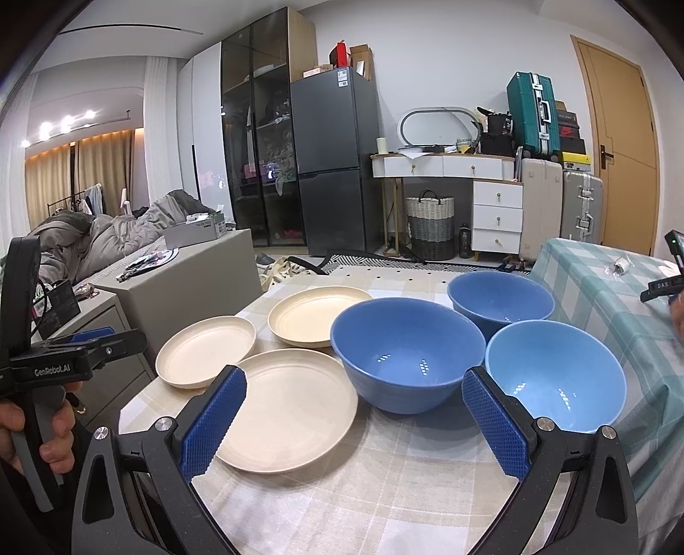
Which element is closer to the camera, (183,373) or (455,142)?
(183,373)

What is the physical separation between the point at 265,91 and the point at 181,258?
6.531 ft

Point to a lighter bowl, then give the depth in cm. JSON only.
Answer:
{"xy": [556, 380], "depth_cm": 23.3}

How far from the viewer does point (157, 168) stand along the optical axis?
1853 mm

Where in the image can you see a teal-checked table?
(607,299)

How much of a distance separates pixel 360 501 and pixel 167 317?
53.6cm

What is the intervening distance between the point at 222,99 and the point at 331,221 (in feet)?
5.43

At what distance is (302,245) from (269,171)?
2.316ft

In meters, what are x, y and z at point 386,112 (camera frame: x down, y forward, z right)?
(-1.504, 1.769, 0.261)

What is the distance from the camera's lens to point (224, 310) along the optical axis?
0.66m

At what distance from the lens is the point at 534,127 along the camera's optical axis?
43.74 inches

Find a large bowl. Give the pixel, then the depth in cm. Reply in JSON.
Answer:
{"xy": [406, 348], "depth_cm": 33.8}

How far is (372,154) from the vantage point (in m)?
1.73

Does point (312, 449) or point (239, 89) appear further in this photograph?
point (239, 89)

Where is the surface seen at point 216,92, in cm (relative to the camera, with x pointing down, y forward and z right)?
(-191.6, 165.0, -129.6)

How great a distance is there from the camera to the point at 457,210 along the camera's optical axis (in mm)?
1747

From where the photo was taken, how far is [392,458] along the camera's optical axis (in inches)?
8.87

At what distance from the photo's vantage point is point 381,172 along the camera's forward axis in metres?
1.63

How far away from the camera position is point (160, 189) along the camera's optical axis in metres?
1.96

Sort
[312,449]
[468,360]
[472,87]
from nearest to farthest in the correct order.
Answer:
1. [312,449]
2. [468,360]
3. [472,87]
